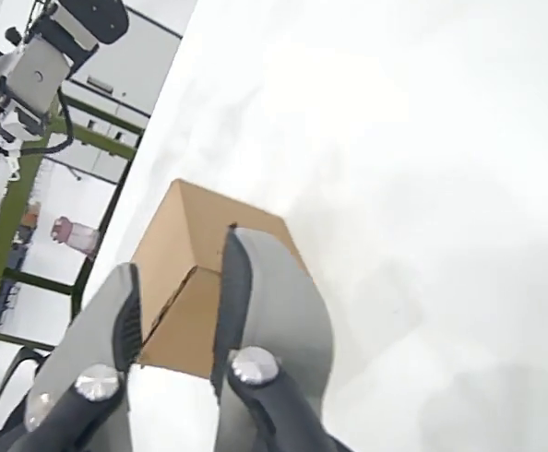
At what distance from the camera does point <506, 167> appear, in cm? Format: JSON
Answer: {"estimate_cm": 19.3}
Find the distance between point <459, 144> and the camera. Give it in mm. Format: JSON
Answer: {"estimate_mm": 216}
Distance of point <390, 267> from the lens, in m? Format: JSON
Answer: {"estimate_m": 0.226}
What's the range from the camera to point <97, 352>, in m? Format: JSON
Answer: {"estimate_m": 0.089}
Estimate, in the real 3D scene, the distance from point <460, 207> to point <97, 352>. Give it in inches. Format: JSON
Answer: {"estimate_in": 6.6}
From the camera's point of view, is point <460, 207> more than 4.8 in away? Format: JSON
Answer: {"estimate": true}
